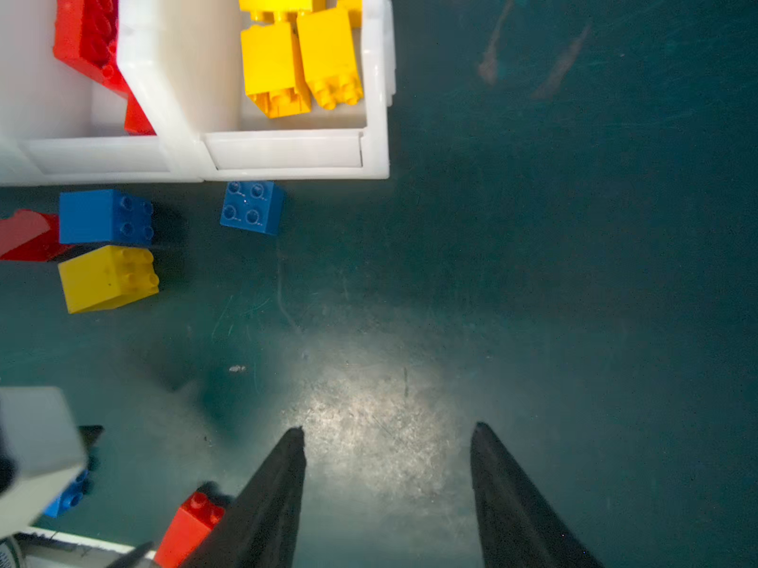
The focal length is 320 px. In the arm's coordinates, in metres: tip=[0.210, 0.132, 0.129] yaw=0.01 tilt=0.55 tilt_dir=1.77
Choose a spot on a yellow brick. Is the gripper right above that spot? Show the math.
Yellow brick: at (272, 64)
Going straight down, the gripper lands at: (397, 357)
Offset right in the picture ≈ -0.074 m
Offset up in the picture ≈ 0.173 m
Picture right, in the arm's axes = (cos(yaw), sin(yaw)) = (cos(0.01), sin(0.01)) = (1.000, 0.010)
Picture up, in the arm's axes = (-sin(yaw), cos(yaw)) = (-0.010, 1.000)
Move = offset right * picture right + offset up * picture up = -0.074 * (1.000, 0.010) + 0.173 * (-0.010, 1.000) = (-0.076, 0.172) m
Target = tip + move = (0.210, 0.132) + (-0.076, 0.172) = (0.134, 0.304) m
Distance to move = sqrt((-0.076)^2 + 0.172^2) = 0.188 m
Lined up (within 0.02 m)? 0.188 >= 0.02, so no
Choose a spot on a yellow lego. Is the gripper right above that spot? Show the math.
Yellow lego: at (108, 277)
Going straight down, the gripper lands at: (397, 357)
Offset right in the picture ≈ -0.185 m
Offset up in the picture ≈ 0.051 m
Picture right, in the arm's axes = (cos(yaw), sin(yaw)) = (cos(0.01), sin(0.01)) = (1.000, 0.010)
Picture up, in the arm's axes = (-sin(yaw), cos(yaw)) = (-0.010, 1.000)
Move = offset right * picture right + offset up * picture up = -0.185 * (1.000, 0.010) + 0.051 * (-0.010, 1.000) = (-0.186, 0.049) m
Target = tip + move = (0.210, 0.132) + (-0.186, 0.049) = (0.024, 0.181) m
Distance to move = sqrt((-0.186)^2 + 0.049^2) = 0.192 m
Lined up (within 0.02 m)? 0.192 >= 0.02, so no
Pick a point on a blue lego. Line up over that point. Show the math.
Blue lego: at (105, 216)
Going straight down, the gripper lands at: (397, 357)
Offset right in the picture ≈ -0.187 m
Offset up in the picture ≈ 0.088 m
Picture right, in the arm's axes = (cos(yaw), sin(yaw)) = (cos(0.01), sin(0.01)) = (1.000, 0.010)
Picture up, in the arm's axes = (-sin(yaw), cos(yaw)) = (-0.010, 1.000)
Move = offset right * picture right + offset up * picture up = -0.187 * (1.000, 0.010) + 0.088 * (-0.010, 1.000) = (-0.188, 0.086) m
Target = tip + move = (0.210, 0.132) + (-0.188, 0.086) = (0.022, 0.218) m
Distance to move = sqrt((-0.188)^2 + 0.086^2) = 0.207 m
Lined up to begin with (within 0.02 m)? 0.207 >= 0.02, so no
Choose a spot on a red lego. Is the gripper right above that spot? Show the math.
Red lego: at (23, 237)
Going straight down, the gripper lands at: (397, 357)
Offset right in the picture ≈ -0.246 m
Offset up in the picture ≈ 0.075 m
Picture right, in the arm's axes = (cos(yaw), sin(yaw)) = (cos(0.01), sin(0.01)) = (1.000, 0.010)
Picture up, in the arm's axes = (-sin(yaw), cos(yaw)) = (-0.010, 1.000)
Move = offset right * picture right + offset up * picture up = -0.246 * (1.000, 0.010) + 0.075 * (-0.010, 1.000) = (-0.247, 0.073) m
Target = tip + move = (0.210, 0.132) + (-0.247, 0.073) = (-0.037, 0.205) m
Distance to move = sqrt((-0.247)^2 + 0.073^2) = 0.258 m
Lined up (within 0.02 m)? 0.258 >= 0.02, so no
